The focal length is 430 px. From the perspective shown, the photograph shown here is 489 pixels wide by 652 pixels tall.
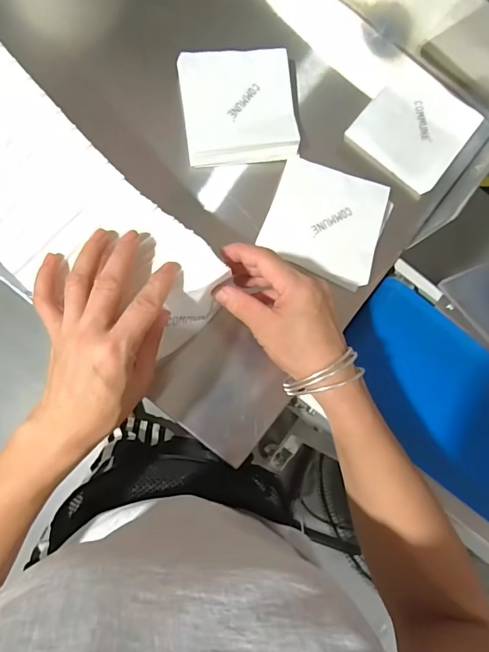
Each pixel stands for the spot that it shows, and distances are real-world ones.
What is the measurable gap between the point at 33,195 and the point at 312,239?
0.864 ft

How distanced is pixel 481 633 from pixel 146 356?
0.299 metres

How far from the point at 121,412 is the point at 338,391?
16.1 centimetres

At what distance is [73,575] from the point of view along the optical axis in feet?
0.704

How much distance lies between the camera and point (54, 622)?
0.193 m

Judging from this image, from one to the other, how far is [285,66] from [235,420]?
15.25 inches

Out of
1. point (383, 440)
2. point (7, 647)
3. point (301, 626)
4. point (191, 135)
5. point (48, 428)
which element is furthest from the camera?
point (191, 135)

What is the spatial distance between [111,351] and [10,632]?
0.503 ft

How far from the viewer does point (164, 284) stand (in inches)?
12.55

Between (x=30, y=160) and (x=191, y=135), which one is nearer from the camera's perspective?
(x=30, y=160)

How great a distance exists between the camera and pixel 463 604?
0.971ft

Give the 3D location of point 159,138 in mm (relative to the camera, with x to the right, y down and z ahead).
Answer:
(-97, -213, 494)

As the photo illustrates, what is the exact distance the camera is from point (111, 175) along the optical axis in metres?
0.344

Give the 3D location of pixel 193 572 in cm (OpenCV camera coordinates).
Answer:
(-2.7, 13.1, 23.0)

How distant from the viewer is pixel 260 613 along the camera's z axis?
8.50 inches

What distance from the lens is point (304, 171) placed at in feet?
1.551

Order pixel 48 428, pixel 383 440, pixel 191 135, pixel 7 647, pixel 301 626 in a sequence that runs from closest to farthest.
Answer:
pixel 7 647 < pixel 301 626 < pixel 48 428 < pixel 383 440 < pixel 191 135

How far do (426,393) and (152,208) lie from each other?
347 millimetres

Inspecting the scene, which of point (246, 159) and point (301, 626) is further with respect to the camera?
point (246, 159)

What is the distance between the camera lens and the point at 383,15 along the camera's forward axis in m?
0.501

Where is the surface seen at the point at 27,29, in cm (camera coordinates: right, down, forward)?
(-33.3, -45.5, 66.7)

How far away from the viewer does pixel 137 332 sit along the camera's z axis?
29.8cm

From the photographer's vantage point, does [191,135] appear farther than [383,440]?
Yes
